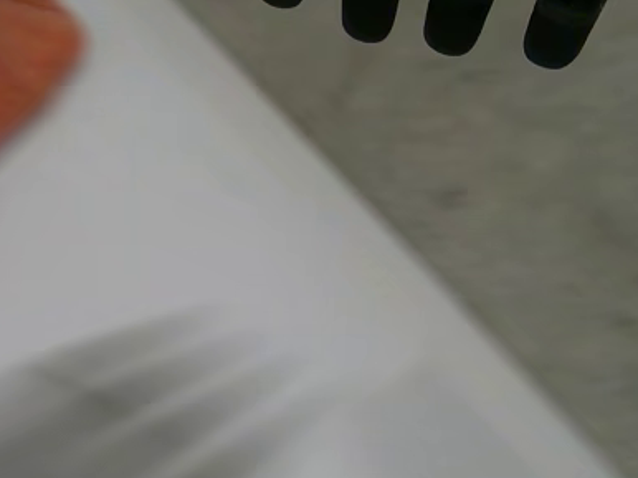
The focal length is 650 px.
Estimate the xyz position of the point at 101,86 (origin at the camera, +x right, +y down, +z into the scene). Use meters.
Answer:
(-0.158, -0.111, 0.464)

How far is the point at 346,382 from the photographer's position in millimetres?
405

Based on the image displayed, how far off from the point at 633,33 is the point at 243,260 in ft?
1.414

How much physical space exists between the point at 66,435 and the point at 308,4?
0.612 meters

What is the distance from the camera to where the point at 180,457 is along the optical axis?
10.40 inches

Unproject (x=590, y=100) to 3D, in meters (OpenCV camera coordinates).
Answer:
(0.251, -0.129, 0.638)

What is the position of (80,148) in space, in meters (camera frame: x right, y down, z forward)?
(-0.144, -0.055, 0.384)

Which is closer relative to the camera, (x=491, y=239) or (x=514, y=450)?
(x=514, y=450)

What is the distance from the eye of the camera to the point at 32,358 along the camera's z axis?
0.245m

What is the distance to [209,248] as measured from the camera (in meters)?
0.404

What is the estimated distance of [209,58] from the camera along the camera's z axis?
0.725m

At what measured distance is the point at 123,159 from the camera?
41.2 centimetres

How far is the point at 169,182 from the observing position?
432 millimetres

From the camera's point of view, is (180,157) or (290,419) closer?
(290,419)

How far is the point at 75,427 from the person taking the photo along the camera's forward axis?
0.776 feet

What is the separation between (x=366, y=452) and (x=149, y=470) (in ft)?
0.499

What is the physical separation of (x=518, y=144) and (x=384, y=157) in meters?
0.136

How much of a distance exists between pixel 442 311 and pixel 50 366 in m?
0.465

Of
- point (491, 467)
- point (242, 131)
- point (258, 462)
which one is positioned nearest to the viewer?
point (258, 462)

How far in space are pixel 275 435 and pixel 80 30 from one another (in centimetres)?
36.0

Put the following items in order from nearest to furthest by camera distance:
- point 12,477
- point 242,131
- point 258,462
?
point 12,477, point 258,462, point 242,131

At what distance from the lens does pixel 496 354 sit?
680 mm
